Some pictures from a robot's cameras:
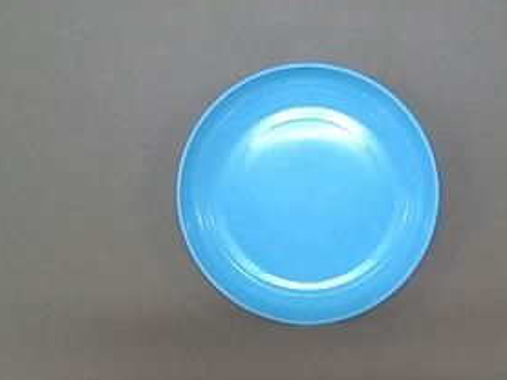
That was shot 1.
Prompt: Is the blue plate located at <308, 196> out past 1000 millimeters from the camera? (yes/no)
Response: no

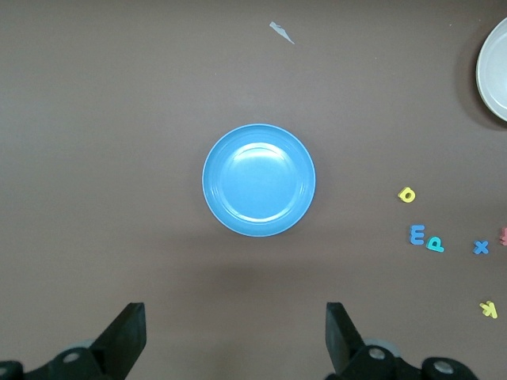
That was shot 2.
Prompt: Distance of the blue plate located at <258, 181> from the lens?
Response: approx. 556 millimeters

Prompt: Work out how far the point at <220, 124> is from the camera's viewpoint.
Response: approx. 553 millimeters

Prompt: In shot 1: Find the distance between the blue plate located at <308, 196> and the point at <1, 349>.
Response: approx. 279 millimeters

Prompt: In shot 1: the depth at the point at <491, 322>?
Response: approx. 555 millimeters

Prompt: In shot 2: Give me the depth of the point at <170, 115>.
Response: approx. 551 millimeters

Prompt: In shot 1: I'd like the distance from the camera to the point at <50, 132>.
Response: approx. 571 millimeters

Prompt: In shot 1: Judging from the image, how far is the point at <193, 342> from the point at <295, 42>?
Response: approx. 251 millimeters

